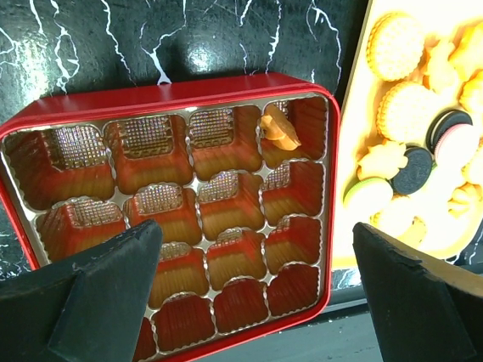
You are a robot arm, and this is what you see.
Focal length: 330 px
jaw tips to the yellow tray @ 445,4 forward along the tool axis (cm) = 19.3
the black cookie @ 411,177 side relative to gripper (left/right) = right
the yellow tray left-right offset relative to the gripper (cm) = right 14.4
required lateral move for the orange flower-shaped cookie @ 384,159 = right
end effector to the orange flower-shaped cookie @ 384,159 axial (cm) = 11.2
